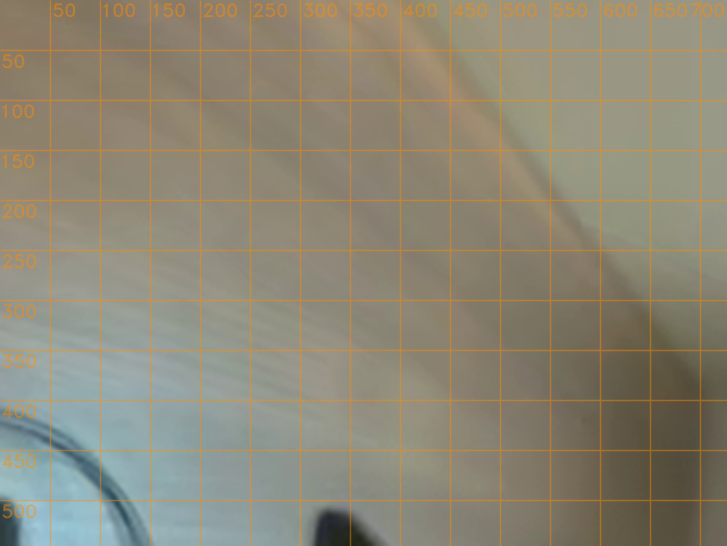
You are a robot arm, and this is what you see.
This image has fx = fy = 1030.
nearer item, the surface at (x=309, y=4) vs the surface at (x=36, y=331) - The surface at (x=36, y=331)
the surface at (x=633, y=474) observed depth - 0.829 m
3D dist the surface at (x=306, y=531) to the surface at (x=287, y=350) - 0.068 m
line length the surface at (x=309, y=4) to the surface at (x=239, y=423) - 0.142 m
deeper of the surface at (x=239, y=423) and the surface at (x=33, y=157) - The surface at (x=239, y=423)
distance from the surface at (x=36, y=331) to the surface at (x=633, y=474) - 0.662 m
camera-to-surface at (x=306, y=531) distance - 0.372 m
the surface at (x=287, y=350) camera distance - 0.352 m
